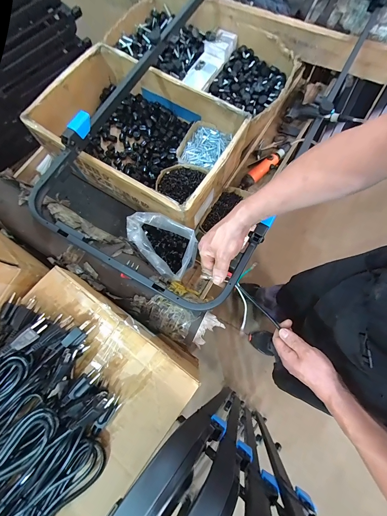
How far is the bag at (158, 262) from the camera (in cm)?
65.6
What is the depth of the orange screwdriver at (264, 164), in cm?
85.9
